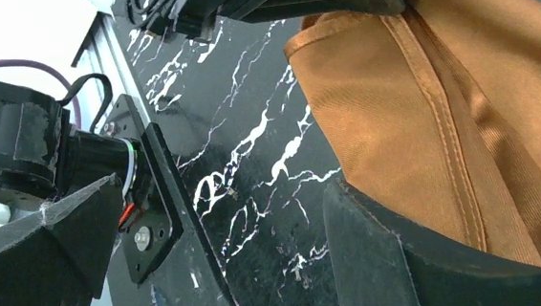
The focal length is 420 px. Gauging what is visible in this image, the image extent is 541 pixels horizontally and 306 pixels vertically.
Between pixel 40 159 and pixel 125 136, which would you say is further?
pixel 125 136

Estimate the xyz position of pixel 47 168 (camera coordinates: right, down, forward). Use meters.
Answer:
(-0.161, 0.011, 0.288)

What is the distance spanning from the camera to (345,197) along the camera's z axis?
0.396 feet

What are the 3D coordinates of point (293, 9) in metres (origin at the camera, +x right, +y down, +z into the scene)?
(0.010, -0.063, 0.181)

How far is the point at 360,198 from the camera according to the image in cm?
11.9

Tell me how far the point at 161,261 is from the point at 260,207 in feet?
0.383

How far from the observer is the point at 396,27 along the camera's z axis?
0.627 ft

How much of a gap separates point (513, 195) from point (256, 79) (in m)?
0.174

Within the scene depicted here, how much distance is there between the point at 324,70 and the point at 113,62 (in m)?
0.367

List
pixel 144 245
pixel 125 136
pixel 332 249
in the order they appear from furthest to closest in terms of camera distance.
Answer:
pixel 125 136 → pixel 144 245 → pixel 332 249

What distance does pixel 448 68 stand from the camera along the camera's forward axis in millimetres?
177

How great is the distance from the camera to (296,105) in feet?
0.818

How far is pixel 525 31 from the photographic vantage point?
0.508 feet

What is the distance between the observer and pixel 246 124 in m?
0.280

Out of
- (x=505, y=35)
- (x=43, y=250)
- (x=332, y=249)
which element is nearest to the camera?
(x=43, y=250)

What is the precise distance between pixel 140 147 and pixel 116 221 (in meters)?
0.242

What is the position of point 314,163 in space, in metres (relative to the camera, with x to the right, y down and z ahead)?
(0.024, 0.006, 0.230)

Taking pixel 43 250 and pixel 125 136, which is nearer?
pixel 43 250

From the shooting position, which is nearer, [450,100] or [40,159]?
[450,100]

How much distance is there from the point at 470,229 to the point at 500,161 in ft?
0.090

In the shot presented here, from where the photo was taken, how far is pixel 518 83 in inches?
6.26

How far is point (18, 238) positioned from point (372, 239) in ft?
0.254

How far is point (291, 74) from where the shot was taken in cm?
25.9
